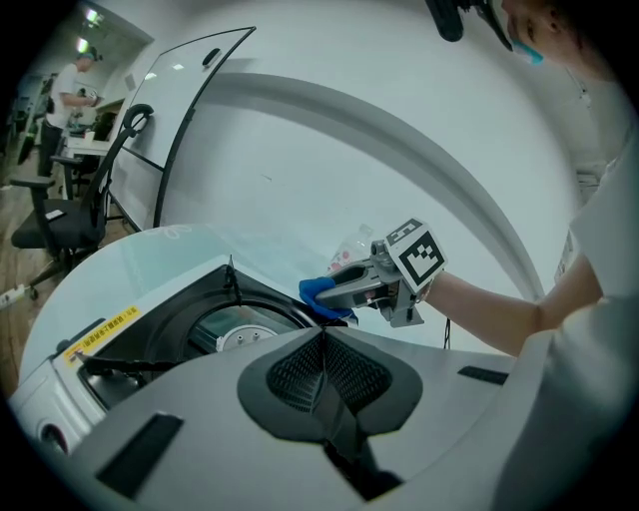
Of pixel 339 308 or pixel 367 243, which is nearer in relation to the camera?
pixel 339 308

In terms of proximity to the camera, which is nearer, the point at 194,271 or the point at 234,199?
the point at 194,271

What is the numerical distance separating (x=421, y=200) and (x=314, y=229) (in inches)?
22.94

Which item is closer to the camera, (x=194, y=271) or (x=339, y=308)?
(x=194, y=271)

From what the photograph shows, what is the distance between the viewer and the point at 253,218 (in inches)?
31.23

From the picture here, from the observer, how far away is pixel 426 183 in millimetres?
638

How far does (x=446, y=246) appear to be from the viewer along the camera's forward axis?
2.292 feet

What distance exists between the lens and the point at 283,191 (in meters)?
0.741

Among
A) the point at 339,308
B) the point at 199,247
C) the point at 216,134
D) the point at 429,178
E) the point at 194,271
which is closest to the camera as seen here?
the point at 194,271

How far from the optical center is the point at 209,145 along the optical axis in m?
0.708

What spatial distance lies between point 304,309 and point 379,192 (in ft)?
2.276

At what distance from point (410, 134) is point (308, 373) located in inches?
33.61

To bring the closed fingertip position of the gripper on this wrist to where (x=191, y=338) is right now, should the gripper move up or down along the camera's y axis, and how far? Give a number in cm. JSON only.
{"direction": "down", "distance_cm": 1.8}

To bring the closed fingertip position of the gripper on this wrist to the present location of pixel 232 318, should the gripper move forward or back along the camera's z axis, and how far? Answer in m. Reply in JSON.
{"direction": "forward", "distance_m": 0.026}

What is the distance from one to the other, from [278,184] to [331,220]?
1.123 feet

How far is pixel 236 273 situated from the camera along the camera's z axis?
19.9 cm

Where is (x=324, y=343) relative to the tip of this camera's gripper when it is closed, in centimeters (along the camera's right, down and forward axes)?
(-0.4, 1.0, -1.3)

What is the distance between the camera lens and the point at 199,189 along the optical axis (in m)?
0.789

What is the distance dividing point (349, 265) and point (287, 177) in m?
0.656

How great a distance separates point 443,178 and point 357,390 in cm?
96.7

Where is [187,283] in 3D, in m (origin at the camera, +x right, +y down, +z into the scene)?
(-0.151, 0.034, 0.138)

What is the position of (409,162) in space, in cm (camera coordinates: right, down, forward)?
(45.4, -46.5, 62.3)

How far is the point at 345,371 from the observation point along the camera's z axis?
0.250 ft

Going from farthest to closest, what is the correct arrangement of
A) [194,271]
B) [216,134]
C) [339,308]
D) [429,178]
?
[216,134] → [429,178] → [339,308] → [194,271]

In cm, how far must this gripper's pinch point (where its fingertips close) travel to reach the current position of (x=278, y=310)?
9.2

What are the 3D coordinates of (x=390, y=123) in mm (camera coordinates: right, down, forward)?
(319, -589, 511)

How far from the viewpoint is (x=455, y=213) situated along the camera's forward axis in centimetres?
64.9
